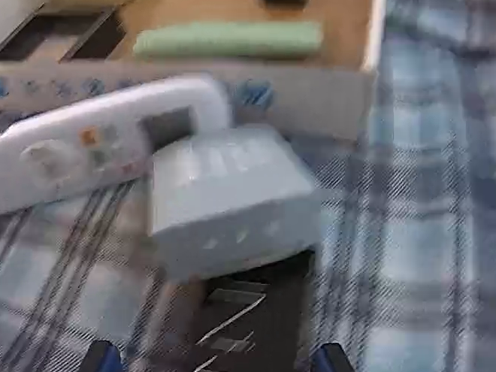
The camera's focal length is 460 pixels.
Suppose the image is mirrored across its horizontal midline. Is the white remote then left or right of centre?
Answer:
Left
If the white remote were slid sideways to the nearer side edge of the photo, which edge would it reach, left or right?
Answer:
Left
